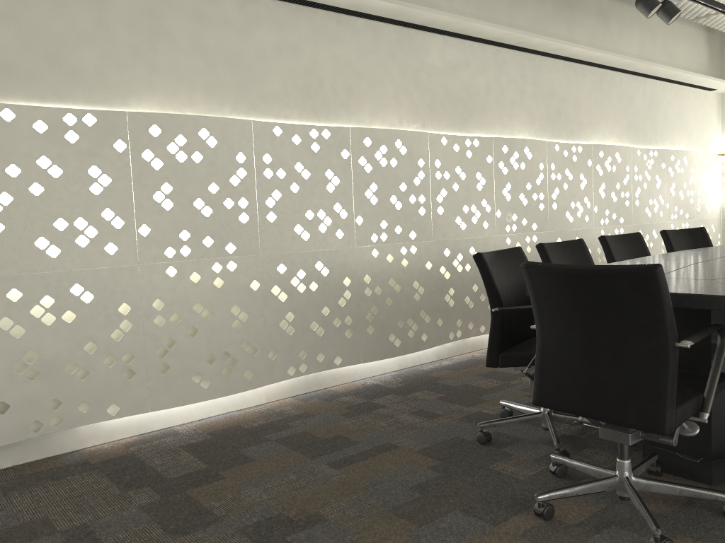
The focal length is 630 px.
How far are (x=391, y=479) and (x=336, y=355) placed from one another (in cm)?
128

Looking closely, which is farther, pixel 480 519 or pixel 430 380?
pixel 430 380

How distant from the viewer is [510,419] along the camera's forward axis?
2.49m

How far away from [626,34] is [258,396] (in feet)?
14.2

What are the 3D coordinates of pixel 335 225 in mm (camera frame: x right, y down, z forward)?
(-145, -243, 3342)

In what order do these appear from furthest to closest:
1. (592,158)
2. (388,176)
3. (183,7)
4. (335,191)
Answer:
(592,158) → (388,176) → (335,191) → (183,7)

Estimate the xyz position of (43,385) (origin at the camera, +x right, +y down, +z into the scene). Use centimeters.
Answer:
(-127, 45, 249)

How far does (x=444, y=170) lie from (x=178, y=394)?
2.07m

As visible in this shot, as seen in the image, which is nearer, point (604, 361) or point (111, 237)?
point (604, 361)

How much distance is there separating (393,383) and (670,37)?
14.6ft

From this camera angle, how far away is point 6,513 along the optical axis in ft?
6.73

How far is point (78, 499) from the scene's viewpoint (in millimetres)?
2141

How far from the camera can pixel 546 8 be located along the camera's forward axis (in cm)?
455

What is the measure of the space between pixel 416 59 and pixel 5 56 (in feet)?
7.28

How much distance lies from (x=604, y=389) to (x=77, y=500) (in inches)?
68.6

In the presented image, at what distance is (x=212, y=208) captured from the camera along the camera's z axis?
2.92 meters

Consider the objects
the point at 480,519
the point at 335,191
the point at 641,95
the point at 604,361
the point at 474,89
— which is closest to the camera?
the point at 604,361

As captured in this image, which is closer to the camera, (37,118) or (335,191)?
(37,118)

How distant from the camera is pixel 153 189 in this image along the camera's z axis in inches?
108

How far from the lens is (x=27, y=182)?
95.6 inches

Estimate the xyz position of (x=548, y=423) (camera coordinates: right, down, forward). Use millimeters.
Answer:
(720, 588, 2432)

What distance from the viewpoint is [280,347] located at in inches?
125

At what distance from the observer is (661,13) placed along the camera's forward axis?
3.38 m
